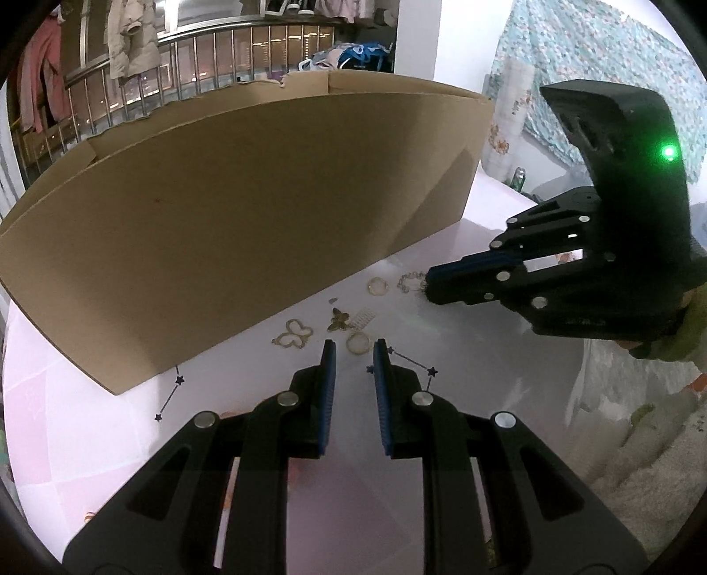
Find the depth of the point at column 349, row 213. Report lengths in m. 0.135 m
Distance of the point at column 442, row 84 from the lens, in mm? 171 mm
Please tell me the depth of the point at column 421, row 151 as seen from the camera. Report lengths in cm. 13.6 cm
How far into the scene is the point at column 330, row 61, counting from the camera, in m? 1.270 m
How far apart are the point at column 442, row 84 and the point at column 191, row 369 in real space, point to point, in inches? 10.6 in
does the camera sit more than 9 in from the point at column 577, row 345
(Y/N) N
